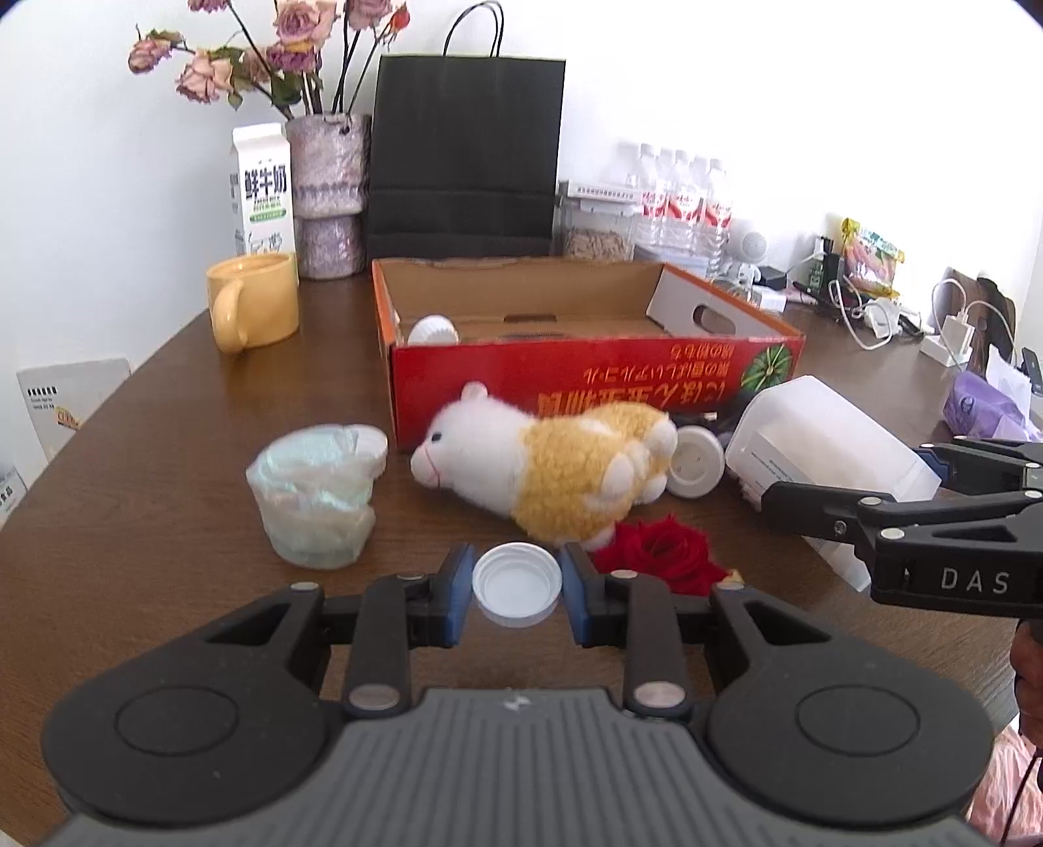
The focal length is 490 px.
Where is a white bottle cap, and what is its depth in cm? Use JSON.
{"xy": [517, 584], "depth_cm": 13.4}
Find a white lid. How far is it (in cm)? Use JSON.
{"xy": [434, 330], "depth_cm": 37.5}
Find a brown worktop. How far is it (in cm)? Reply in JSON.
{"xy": [163, 470], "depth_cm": 25.9}
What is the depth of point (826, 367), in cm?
50.0
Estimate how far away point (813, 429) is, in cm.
16.5
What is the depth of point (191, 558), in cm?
20.4
